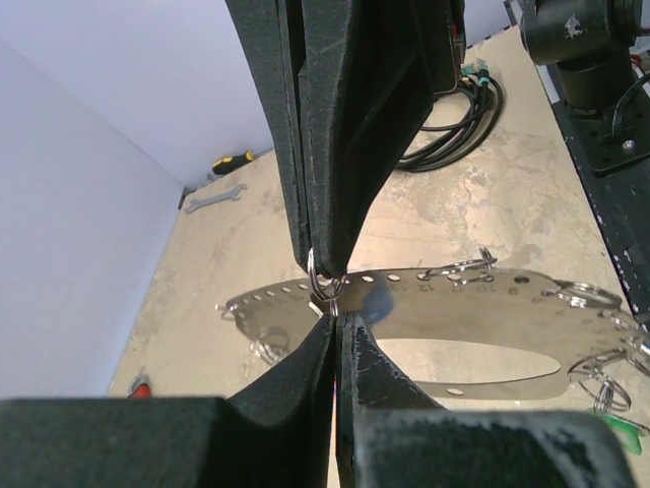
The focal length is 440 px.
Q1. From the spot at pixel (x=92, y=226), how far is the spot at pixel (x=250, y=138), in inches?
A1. 12.8 in.

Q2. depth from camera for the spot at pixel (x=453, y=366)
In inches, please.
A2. 14.6 in.

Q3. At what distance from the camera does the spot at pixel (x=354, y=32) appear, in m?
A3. 0.111 m.

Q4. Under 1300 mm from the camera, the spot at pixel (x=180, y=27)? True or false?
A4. True.

